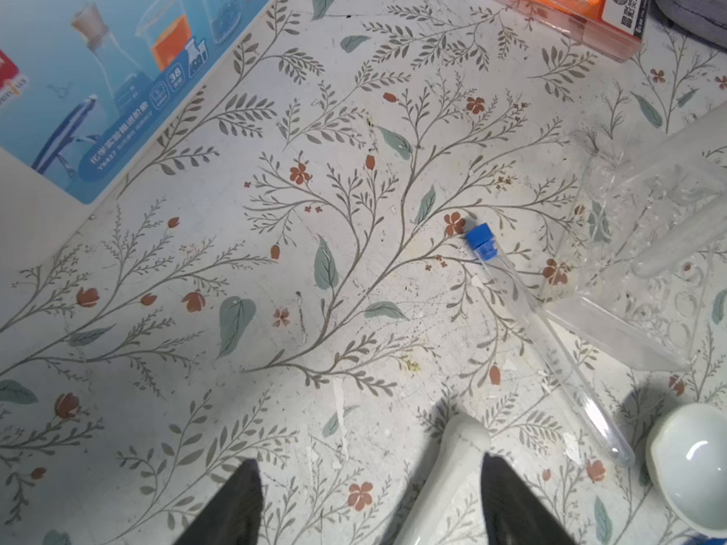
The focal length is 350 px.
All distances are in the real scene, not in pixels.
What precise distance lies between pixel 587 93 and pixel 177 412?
0.350 meters

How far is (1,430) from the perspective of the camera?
0.584 ft

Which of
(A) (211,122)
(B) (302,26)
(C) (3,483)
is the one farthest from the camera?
(B) (302,26)

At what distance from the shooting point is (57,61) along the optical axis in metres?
0.137

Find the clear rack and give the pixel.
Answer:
(629,267)

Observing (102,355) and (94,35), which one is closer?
(94,35)

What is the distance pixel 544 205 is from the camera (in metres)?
0.246

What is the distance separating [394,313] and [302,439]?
85 mm

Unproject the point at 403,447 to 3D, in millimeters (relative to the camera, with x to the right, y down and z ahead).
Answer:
(23, 94, 198)

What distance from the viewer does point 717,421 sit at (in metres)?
0.202

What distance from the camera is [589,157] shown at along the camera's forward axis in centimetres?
25.9

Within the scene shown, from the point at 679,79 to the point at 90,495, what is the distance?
0.486 m

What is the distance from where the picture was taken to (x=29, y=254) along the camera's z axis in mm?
179

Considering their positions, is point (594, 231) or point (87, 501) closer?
point (87, 501)

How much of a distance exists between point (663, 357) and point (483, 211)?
149mm

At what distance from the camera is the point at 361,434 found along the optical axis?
197 mm

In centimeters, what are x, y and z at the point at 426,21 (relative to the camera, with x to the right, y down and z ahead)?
(4.8, -17.9, 26.9)

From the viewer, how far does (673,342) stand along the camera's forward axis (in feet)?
0.761
